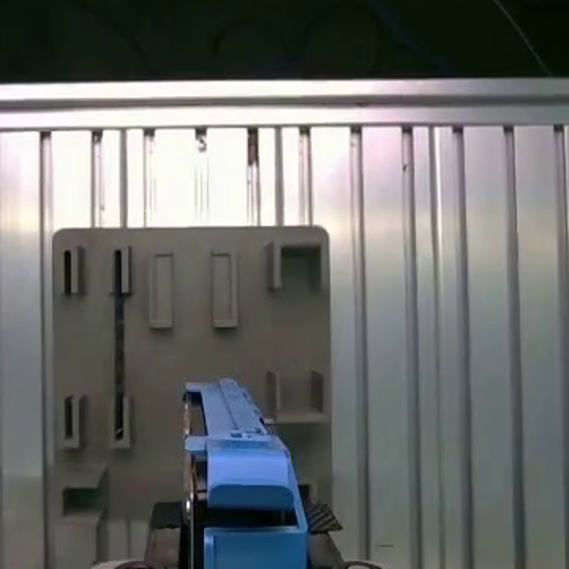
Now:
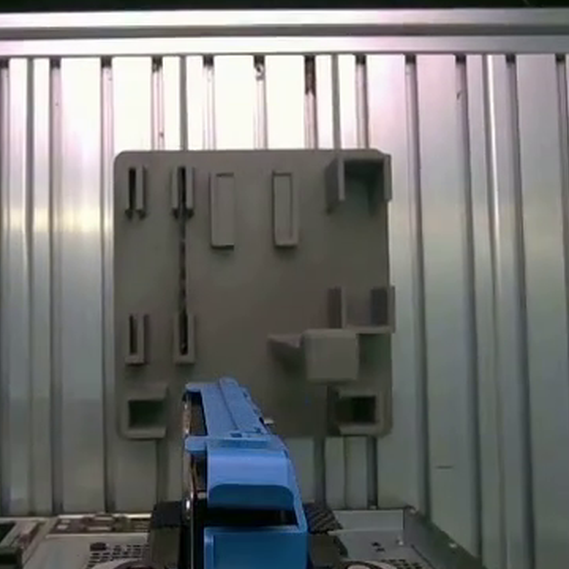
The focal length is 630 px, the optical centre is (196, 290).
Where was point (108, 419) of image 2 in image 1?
[48, 497]
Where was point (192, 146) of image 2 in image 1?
[131, 222]
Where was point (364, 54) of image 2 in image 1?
[308, 126]
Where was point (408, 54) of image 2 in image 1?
[353, 126]
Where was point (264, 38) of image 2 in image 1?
[206, 110]
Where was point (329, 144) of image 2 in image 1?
[271, 219]
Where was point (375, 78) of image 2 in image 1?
[319, 150]
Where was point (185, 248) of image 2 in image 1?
[123, 330]
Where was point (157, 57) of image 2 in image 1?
[97, 130]
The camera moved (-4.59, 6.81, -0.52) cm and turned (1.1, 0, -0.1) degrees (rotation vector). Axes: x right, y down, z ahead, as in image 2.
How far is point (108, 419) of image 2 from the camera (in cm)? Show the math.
Same point in image 1: (48, 497)
Lens distortion: small
With the camera's turn undone = (48, 497) rotated by (-1.1, 0, 0.1) degrees = (47, 510)
Shift in y = 510 - 419 = 91 px
Pixels from centre = 510 - 290 = 220 px
Depth = (focal length × move down - pixels from centre × move ahead) / shift = (630 × 6.81 - 220 × (-0.52)) / 91 = (4290.3 - (-114.4)) / 91 = 4404.7 / 91 = 48.4 cm
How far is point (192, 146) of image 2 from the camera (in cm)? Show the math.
Same point in image 1: (131, 222)
Lens distortion: small
With the camera's turn undone = (131, 222) rotated by (-1.1, 0, 0.1) degrees = (131, 234)
Shift in y = 234 - 146 = 88 px
Pixels from centre = 234 - 290 = -56 px
Depth = (focal length × move down - pixels from centre × move ahead) / shift = (630 × 6.81 - (-56) × (-0.52)) / 88 = (4290.3 - 29.12) / 88 = 4261.18 / 88 = 48.4 cm
